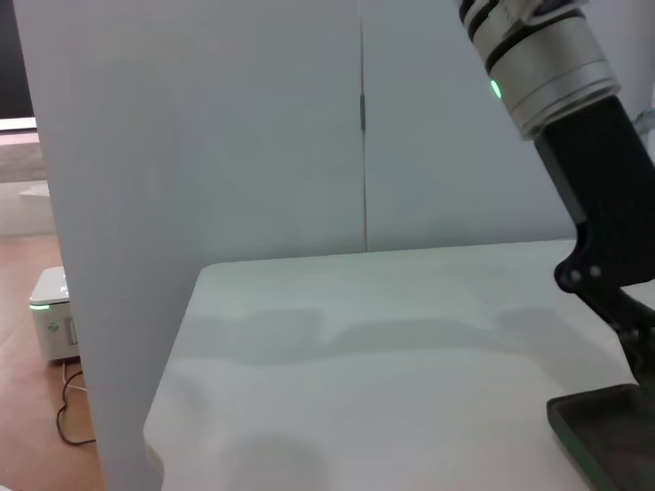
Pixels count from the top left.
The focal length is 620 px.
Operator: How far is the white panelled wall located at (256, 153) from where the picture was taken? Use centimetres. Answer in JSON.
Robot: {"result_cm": 76.6}
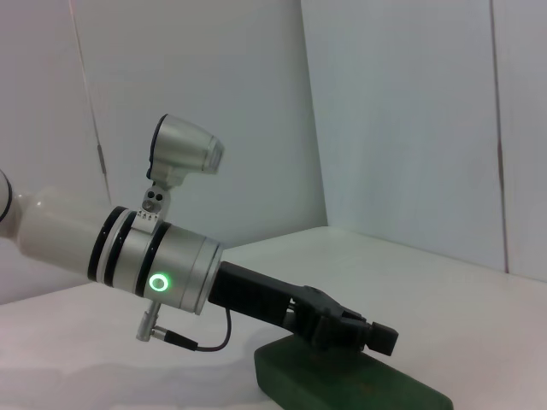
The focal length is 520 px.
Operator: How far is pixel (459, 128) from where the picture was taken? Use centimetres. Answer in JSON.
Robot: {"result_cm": 61.3}
